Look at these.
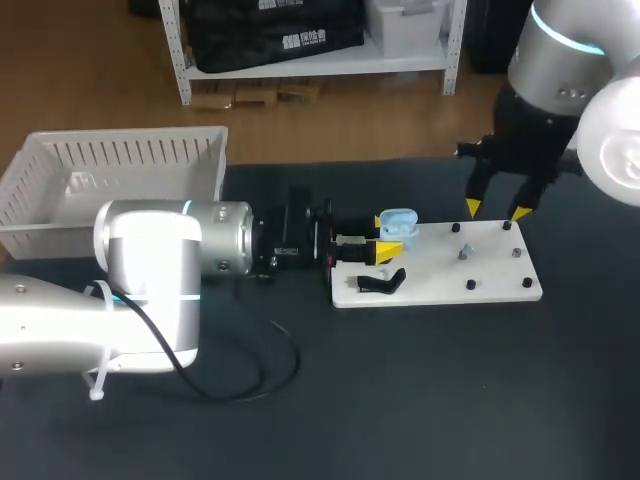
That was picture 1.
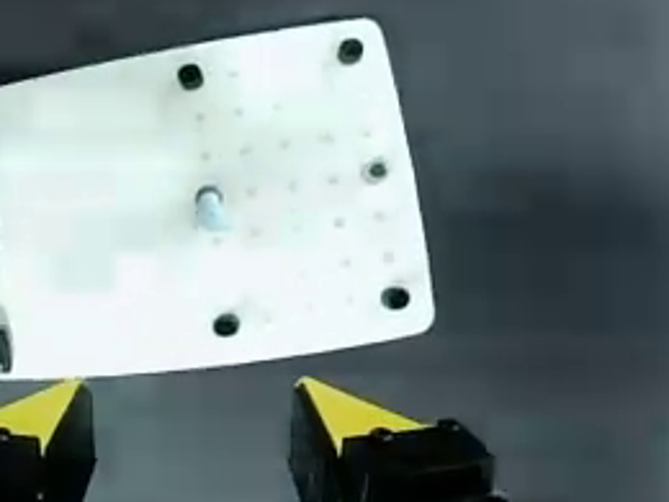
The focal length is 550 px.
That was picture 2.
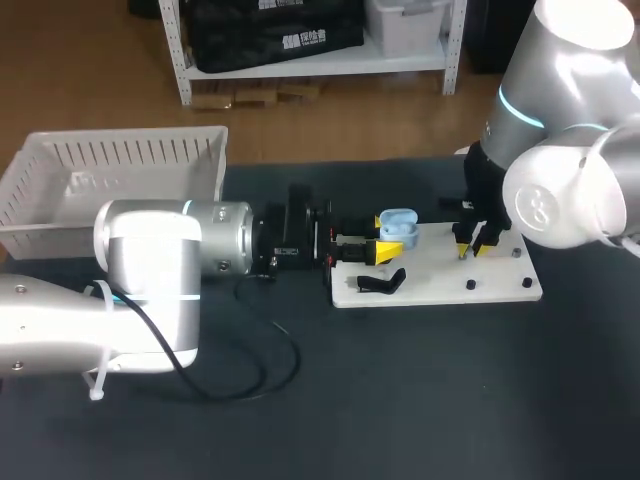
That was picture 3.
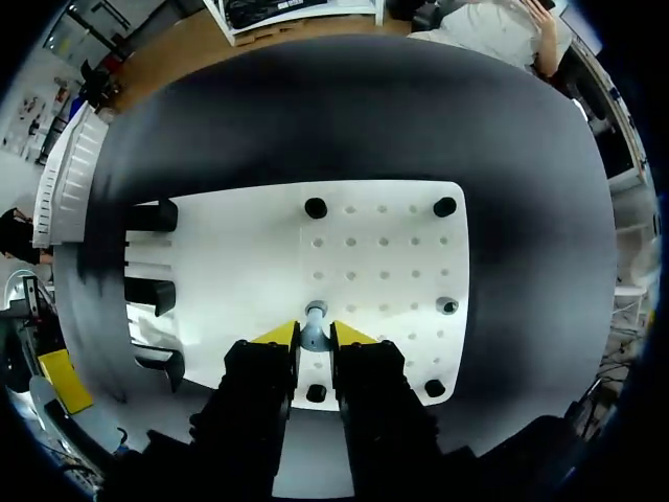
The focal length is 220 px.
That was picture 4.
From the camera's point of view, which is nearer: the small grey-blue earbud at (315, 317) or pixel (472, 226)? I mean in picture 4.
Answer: the small grey-blue earbud at (315, 317)
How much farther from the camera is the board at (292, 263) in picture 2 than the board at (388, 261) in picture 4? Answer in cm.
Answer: 12.9 cm
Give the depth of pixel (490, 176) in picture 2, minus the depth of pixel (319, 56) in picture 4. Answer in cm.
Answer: 11.8 cm
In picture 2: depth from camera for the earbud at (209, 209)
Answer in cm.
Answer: 24.7 cm
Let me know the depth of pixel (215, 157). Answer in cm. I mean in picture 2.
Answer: 25.5 cm
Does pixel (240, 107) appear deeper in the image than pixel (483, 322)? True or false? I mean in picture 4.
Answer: true
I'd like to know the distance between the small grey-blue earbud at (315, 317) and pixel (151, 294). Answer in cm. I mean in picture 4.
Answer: 12.6 cm
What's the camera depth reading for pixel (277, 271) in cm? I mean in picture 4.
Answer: 13.8 cm
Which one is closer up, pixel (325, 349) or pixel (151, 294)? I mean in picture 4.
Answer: pixel (325, 349)
